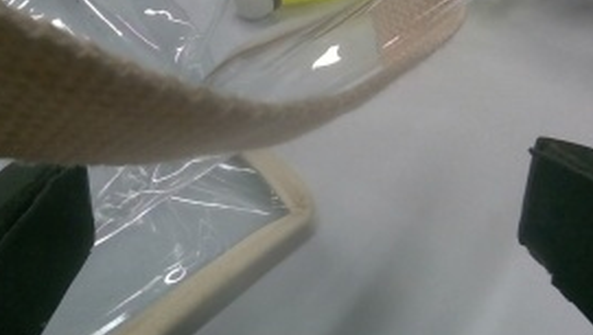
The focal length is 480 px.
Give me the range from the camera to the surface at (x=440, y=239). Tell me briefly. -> Somewhere near 7.7 inches.
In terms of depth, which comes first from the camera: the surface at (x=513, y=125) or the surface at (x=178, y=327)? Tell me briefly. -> That's the surface at (x=178, y=327).
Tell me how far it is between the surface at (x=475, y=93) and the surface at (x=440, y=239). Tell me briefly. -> About 4.2 inches, straight-line.
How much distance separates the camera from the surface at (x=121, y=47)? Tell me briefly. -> 9.5 inches.
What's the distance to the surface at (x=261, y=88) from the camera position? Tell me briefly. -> It's 9.3 inches away.
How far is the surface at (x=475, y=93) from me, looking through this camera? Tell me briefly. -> Close to 10.4 inches.
